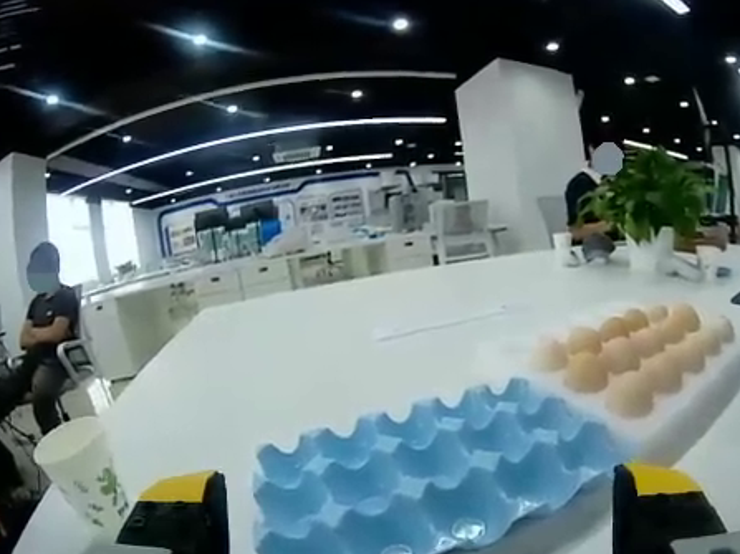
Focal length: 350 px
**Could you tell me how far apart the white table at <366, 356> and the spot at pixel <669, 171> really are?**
84.3 centimetres.

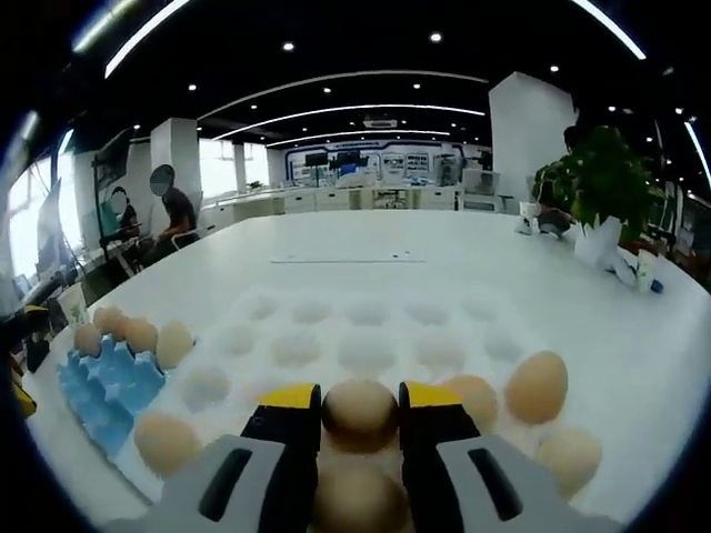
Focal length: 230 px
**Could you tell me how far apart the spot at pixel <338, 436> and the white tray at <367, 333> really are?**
9.8 centimetres.

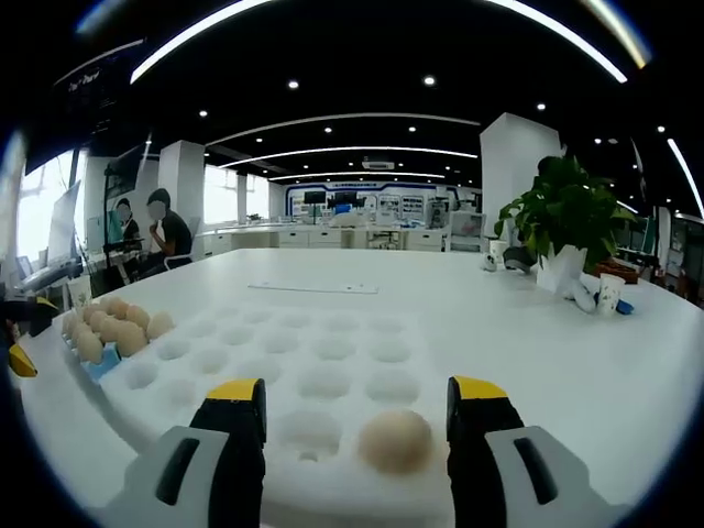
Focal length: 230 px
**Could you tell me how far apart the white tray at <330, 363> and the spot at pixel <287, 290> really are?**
30.7 centimetres.

